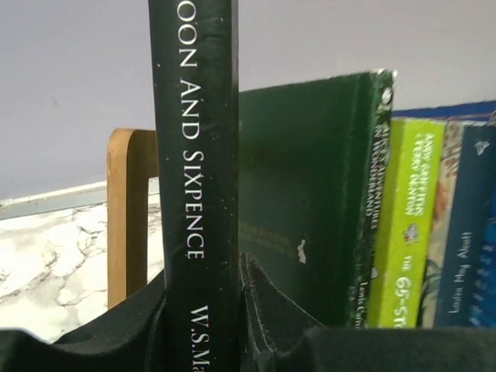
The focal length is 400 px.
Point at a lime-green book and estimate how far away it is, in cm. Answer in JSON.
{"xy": [415, 133], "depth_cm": 18.6}
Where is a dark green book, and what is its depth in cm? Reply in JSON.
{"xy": [312, 124], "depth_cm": 22.0}
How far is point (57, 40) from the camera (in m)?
0.367
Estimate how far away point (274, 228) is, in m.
0.258
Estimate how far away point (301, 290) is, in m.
0.232
